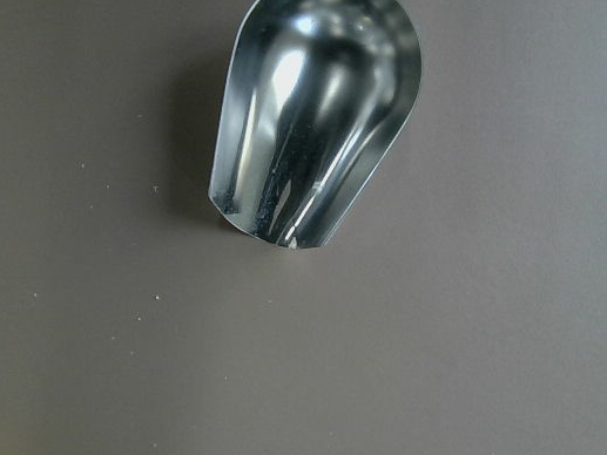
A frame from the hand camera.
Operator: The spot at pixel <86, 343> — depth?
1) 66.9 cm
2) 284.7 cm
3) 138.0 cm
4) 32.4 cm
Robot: 4
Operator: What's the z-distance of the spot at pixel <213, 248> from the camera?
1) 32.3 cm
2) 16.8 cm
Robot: 1
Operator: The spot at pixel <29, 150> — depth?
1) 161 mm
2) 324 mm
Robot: 2
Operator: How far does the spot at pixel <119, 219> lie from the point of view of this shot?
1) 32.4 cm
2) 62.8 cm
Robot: 1
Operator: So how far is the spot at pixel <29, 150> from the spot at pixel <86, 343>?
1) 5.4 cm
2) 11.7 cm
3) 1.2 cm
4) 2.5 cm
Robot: 2
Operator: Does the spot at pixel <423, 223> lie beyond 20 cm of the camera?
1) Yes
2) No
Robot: 1
